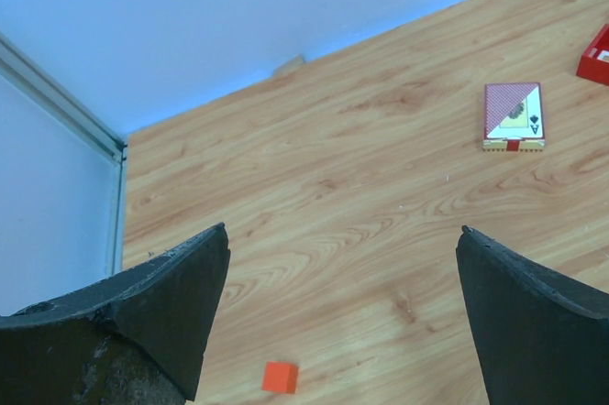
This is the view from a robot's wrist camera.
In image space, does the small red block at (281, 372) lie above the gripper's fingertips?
No.
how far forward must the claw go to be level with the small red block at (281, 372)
19 mm.
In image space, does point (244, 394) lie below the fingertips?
Yes.
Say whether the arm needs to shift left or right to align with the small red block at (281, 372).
Left.
